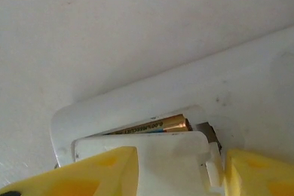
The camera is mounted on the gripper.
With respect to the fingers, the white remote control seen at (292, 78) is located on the right.
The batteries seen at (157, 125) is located 1.5 centimetres from the end effector's fingertips.
